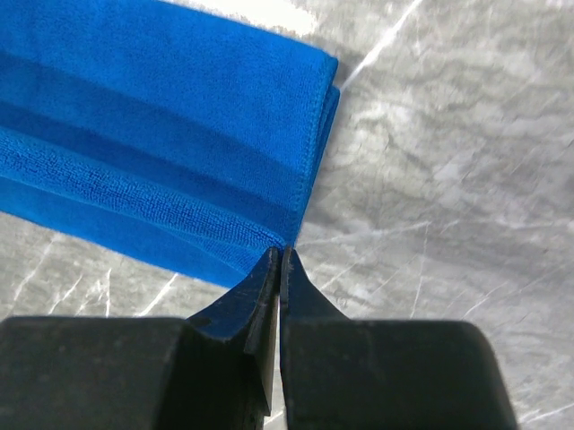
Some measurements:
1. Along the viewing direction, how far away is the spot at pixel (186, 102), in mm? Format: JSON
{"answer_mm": 187}
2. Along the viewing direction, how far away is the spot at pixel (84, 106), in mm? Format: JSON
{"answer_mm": 197}
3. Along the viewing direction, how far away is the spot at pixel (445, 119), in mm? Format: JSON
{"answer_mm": 173}
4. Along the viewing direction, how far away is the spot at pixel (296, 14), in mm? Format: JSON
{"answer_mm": 169}
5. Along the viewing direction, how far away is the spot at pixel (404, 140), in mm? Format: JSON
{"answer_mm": 180}
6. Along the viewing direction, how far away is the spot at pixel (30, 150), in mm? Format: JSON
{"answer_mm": 166}
